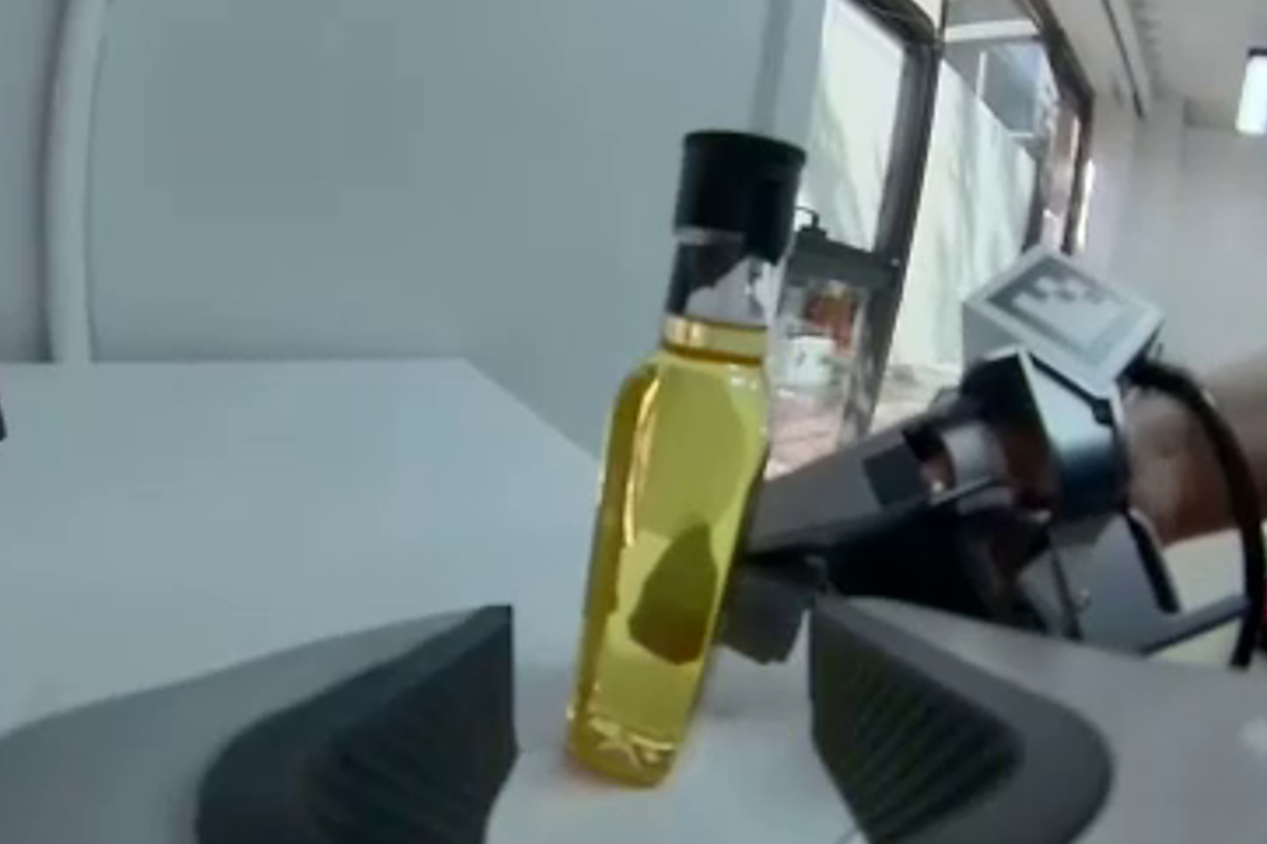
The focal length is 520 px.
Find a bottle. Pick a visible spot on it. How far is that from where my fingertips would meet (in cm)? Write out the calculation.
Where the fingertips would meet: at (673, 596), depth ≈ 11.0 cm
Bottle: at (684, 446), depth ≈ 13.9 cm
Forward = object depth − fingertip depth = 13.9 − 11.0 = 2.9 cm
Right of the fingertips ≈ 0.4 cm
Down from the fingertips ≈ -2.9 cm
Total distance = √(forward² + right² + down²) = √(2.9² + 0.4² + (-2.9)²) = 4.1 cm
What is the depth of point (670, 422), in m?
0.139
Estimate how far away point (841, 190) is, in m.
1.462
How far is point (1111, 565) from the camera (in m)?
0.128
